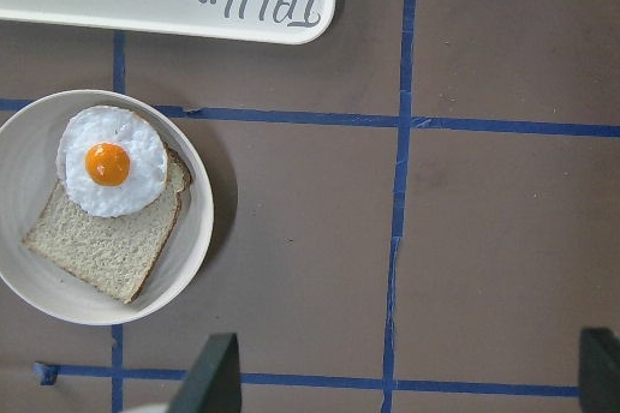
Query: Which half of the photo could you skip when looking for the fried egg at x=112, y=154, right or left? Answer in JSON.
Result: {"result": "right"}
Query: For a narrow frame that holds only half the photo, left or right, which half should go in so the fried egg at x=112, y=154 is excluded? Answer in JSON.
Result: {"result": "right"}
